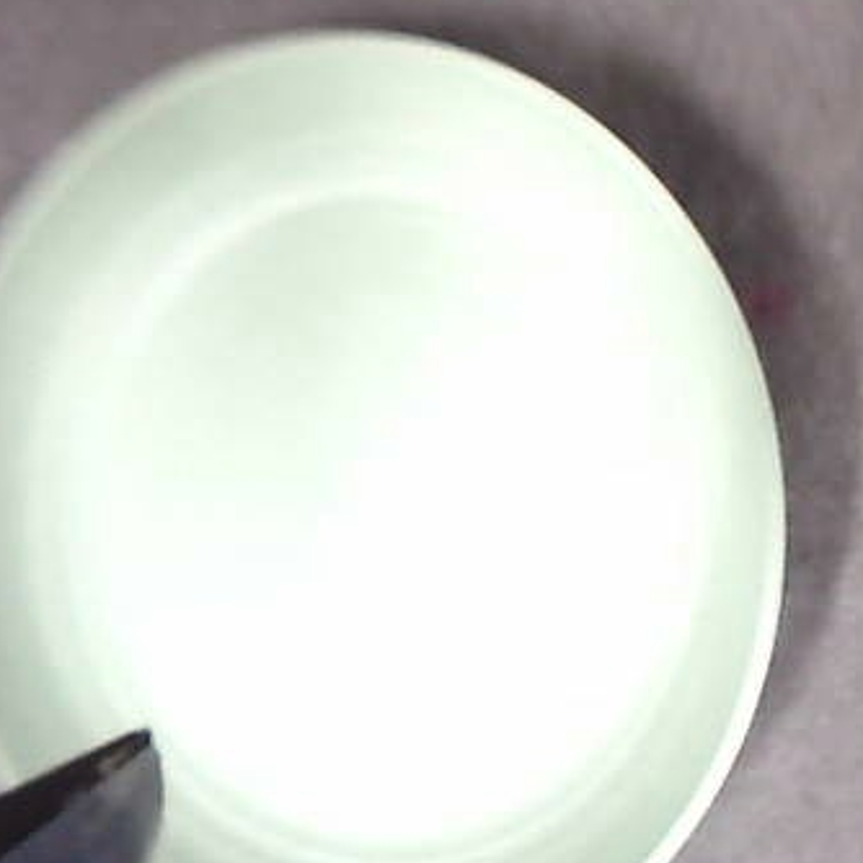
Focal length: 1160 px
Would you say the green plate @ 360,505 is left or right of the gripper? Reply in plain English. -> Going by the photo, left.
What's the camera depth reading for the green plate @ 360,505? Round it. Reply in plain English. -> Roughly 27 cm from the viewpoint.
